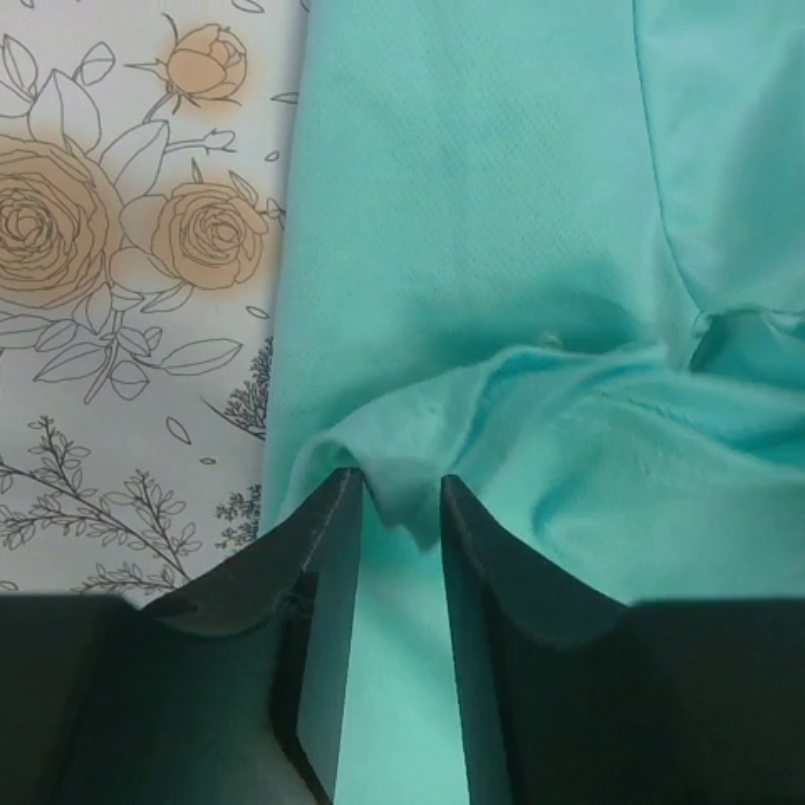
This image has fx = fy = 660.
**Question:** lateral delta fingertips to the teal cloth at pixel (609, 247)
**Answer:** Right: 5.5 centimetres

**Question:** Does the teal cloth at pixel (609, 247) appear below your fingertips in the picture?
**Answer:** No

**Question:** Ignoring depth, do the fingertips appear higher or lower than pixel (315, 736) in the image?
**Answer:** Higher

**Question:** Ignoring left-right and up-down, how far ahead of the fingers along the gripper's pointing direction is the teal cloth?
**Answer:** 6.0 centimetres

